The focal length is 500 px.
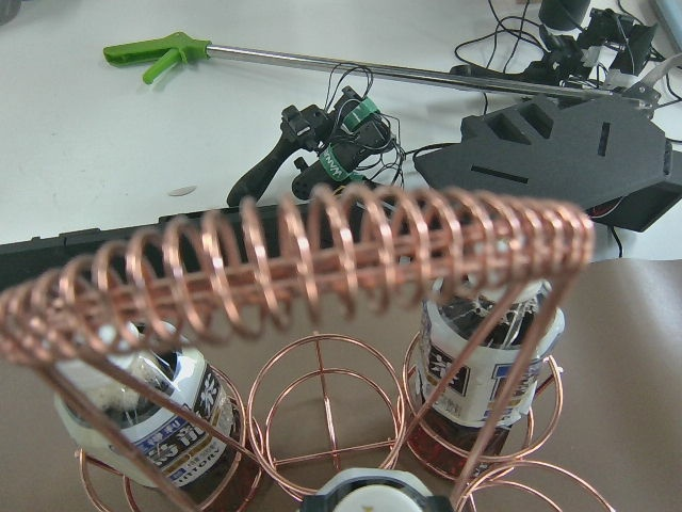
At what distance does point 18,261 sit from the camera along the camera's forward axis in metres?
0.419

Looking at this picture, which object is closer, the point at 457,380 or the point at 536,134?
the point at 457,380

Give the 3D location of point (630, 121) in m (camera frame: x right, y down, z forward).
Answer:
(0.297, -0.142, 0.508)

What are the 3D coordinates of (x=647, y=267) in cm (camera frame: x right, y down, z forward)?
(26.9, 0.7, 43.6)

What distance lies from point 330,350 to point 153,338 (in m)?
0.327

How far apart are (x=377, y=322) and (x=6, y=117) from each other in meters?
0.649

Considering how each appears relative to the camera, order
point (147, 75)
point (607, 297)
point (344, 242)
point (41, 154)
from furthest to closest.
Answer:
point (147, 75) → point (41, 154) → point (607, 297) → point (344, 242)

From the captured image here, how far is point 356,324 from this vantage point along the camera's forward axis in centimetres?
41.7

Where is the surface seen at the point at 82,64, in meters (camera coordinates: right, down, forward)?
(-0.406, -0.305, 0.775)

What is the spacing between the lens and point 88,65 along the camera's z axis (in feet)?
2.537

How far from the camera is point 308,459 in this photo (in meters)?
0.360

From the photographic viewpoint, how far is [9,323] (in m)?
0.084

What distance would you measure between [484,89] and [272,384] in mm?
476

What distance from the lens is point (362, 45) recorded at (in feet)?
2.597

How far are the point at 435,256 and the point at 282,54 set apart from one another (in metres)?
0.708

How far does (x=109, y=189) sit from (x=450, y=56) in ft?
1.762

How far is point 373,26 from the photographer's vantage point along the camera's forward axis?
32.25 inches

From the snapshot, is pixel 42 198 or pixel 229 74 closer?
pixel 42 198

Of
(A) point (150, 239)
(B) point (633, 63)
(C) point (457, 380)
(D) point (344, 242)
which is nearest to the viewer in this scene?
(D) point (344, 242)

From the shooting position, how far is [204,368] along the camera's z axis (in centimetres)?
22.6

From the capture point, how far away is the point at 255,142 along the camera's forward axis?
679 mm

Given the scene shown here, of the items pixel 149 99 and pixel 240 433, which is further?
pixel 149 99

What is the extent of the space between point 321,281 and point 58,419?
15.15 inches
